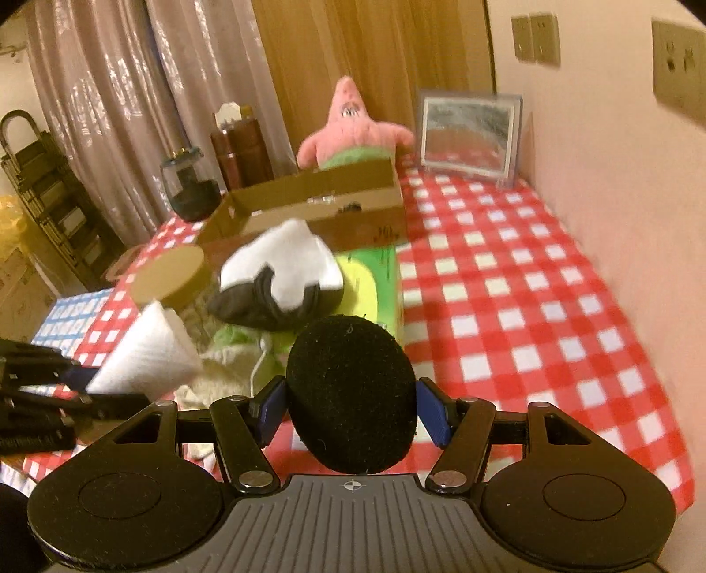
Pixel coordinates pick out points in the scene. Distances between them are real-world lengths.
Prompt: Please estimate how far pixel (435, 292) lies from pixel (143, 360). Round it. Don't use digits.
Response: thirty-two centimetres

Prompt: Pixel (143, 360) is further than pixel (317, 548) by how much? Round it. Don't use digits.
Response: thirteen centimetres

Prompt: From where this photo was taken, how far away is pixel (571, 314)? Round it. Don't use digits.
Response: thirty-one centimetres

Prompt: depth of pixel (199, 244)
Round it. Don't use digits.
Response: forty-nine centimetres

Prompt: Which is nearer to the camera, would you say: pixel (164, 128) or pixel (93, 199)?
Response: pixel (164, 128)

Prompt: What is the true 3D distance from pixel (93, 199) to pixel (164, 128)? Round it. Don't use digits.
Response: ninety-three centimetres

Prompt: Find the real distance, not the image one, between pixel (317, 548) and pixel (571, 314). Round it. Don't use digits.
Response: thirty-seven centimetres

